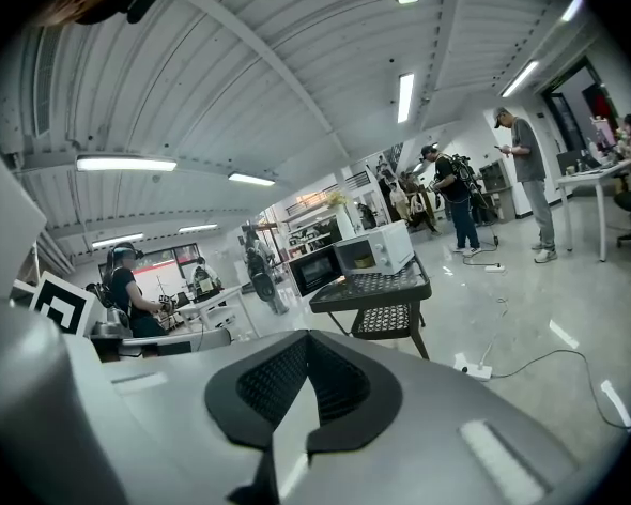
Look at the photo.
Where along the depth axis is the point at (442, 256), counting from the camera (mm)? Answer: 2370 mm
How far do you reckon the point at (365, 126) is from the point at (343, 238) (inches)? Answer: 124.5 in
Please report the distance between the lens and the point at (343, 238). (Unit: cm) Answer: 109.4 cm
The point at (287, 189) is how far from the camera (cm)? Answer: 473.4 cm
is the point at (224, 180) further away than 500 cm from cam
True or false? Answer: false
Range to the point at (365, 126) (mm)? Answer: 2811 mm
